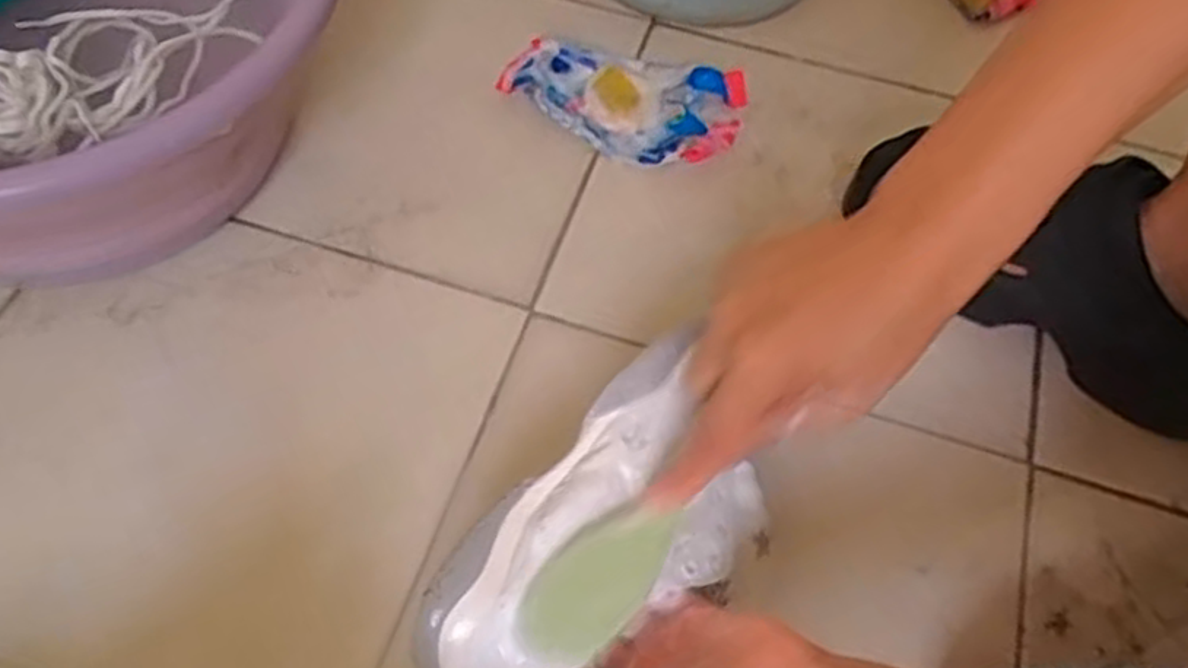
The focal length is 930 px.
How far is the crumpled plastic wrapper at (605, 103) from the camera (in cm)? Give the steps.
Endpoints: (496, 82), (742, 125)
True size: about 17.7 cm
Apparent size = sqrt((742 - 496)^2 + (125 - 82)^2) = 250 px
Distance = focal length * true size / apparent size = 930 * 17.7 / 250 = 65.8 cm
